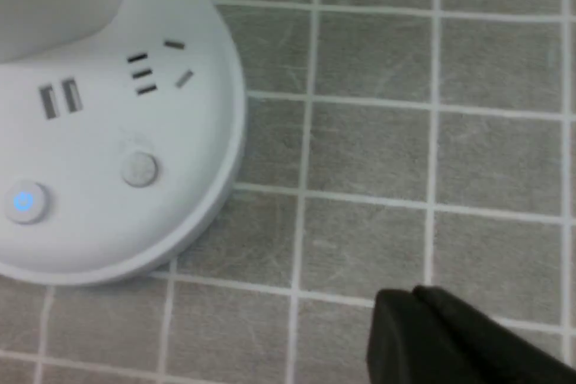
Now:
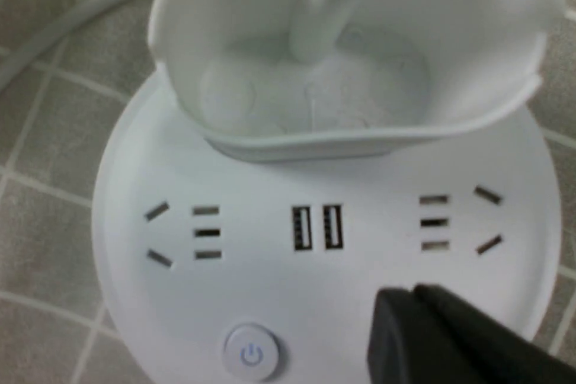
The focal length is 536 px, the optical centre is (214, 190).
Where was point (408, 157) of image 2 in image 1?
[112, 33]
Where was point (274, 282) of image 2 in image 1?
[35, 146]
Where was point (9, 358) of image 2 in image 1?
out of view
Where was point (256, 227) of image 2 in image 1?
[14, 109]
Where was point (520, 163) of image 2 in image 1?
[191, 18]
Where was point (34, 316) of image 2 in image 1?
out of view
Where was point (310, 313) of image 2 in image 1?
[66, 161]
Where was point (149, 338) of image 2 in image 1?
out of view
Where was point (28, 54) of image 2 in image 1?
out of view
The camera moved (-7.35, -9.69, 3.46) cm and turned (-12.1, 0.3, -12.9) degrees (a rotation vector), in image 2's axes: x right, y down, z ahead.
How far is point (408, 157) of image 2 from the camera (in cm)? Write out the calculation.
In image 1: (112, 33)
Lens distortion: small
Corrected for the turn = (112, 33) rotated by (12.1, -0.3, 12.9) degrees = (154, -121)
Parallax in y = -121 - 157 = -278 px
Pixels from centre = -121 - 190 = -311 px
Depth = (focal length * move down - pixels from centre * move ahead) / parallax = (536 * (-9.69) - (-311) * 3.46) / (-278) = (-5193.84 - (-1076.06)) / (-278) = -4117.78 / (-278) = 14.8 cm
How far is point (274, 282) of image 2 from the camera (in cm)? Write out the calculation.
In image 1: (35, 146)
Lens distortion: small
Corrected for the turn = (35, 146) rotated by (12.1, -0.3, 12.9) degrees = (51, -13)
Parallax in y = -13 - 282 = -295 px
Pixels from centre = -13 - 190 = -203 px
Depth = (focal length * move down - pixels from centre * move ahead) / parallax = (536 * (-9.69) - (-203) * 3.46) / (-295) = (-5193.84 - (-702.38)) / (-295) = -4491.46 / (-295) = 15.2 cm
